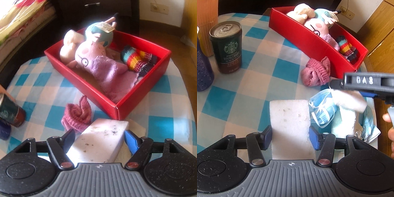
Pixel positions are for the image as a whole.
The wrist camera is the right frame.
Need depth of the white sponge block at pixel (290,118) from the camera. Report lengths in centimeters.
Looks like 13.9 centimeters.
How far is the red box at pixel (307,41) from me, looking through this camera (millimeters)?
It's roughly 250 millimeters from the lens.
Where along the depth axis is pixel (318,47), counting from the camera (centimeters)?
It's roughly 24.0 centimeters from the lens.
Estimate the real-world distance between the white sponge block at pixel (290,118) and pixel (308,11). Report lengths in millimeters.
Somewhere around 300 millimeters.
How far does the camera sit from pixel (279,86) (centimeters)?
Approximately 22.0 centimeters.
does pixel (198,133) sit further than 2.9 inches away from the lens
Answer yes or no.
yes
